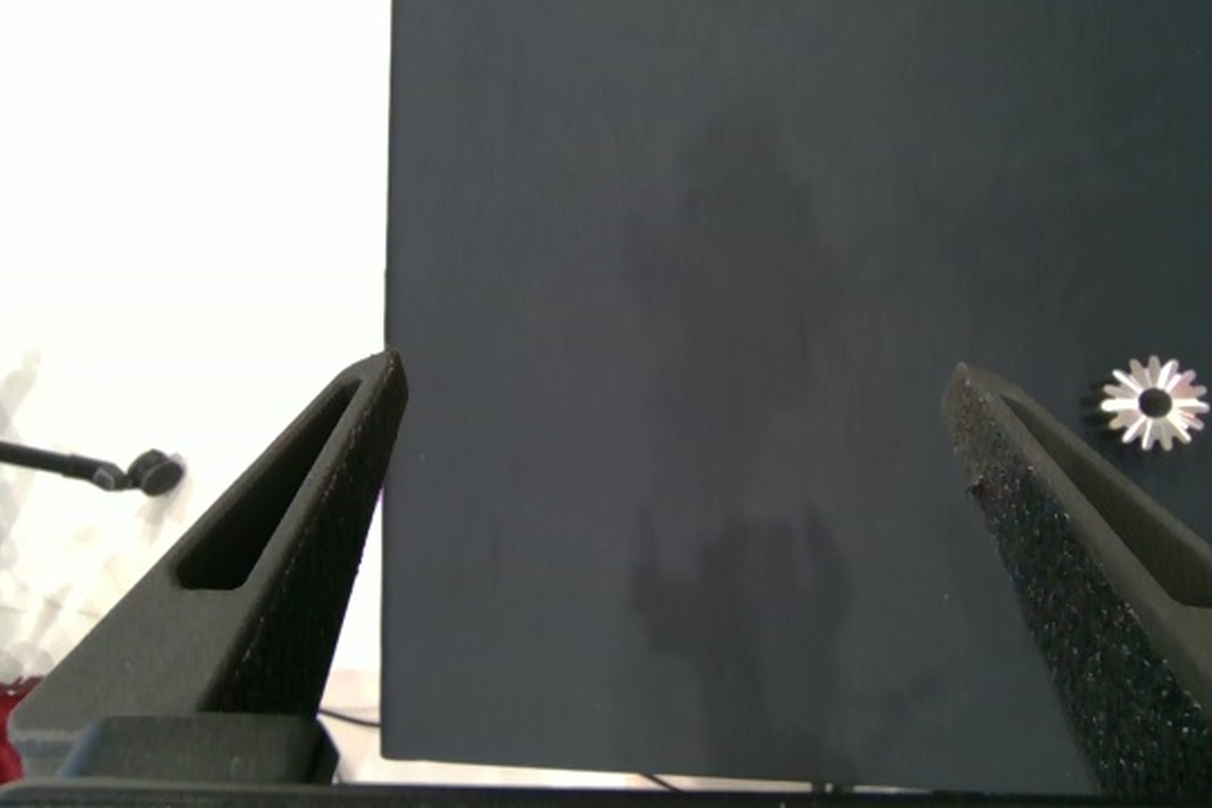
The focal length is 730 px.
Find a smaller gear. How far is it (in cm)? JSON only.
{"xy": [1157, 405], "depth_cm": 38.7}
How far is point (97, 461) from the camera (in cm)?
132.2
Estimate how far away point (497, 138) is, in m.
0.507
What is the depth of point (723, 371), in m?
0.460
